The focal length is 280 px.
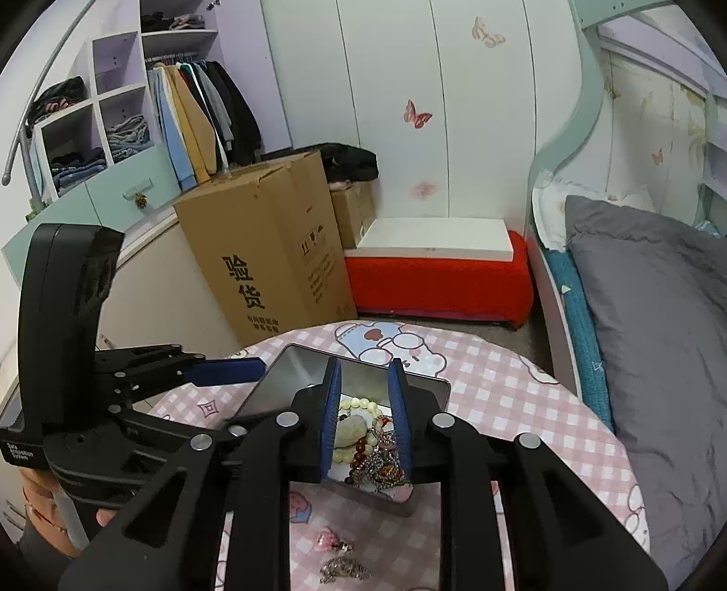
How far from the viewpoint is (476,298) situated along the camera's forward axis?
1.074m

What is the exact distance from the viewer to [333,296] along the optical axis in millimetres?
1040

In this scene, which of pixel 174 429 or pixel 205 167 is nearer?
pixel 174 429

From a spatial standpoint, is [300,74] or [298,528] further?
[300,74]

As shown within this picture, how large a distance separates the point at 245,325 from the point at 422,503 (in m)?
1.026

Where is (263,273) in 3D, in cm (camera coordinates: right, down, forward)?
(-30.6, -6.6, 83.7)

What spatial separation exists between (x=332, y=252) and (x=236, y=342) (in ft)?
1.975

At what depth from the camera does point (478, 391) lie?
0.793ft

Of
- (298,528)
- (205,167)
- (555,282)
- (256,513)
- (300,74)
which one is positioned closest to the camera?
(256,513)

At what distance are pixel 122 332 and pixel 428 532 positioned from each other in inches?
37.59

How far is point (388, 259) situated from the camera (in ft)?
3.657

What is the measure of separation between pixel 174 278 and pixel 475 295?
113.0 cm

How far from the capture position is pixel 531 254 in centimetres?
105.4

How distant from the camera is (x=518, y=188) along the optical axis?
106.5 centimetres

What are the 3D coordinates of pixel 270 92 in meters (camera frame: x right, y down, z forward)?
(-0.429, -0.941, 1.029)

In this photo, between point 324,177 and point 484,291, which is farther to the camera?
point 484,291

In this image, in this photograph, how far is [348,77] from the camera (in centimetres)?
96.5

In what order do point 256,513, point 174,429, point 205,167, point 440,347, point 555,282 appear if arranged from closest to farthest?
point 256,513
point 174,429
point 440,347
point 555,282
point 205,167

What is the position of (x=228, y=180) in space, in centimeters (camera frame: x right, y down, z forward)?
(-42.0, -35.8, 77.0)

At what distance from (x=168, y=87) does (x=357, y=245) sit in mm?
1044

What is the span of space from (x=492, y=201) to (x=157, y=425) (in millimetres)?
1344

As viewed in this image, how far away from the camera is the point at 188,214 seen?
77.0 cm

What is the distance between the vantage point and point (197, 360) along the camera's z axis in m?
0.161
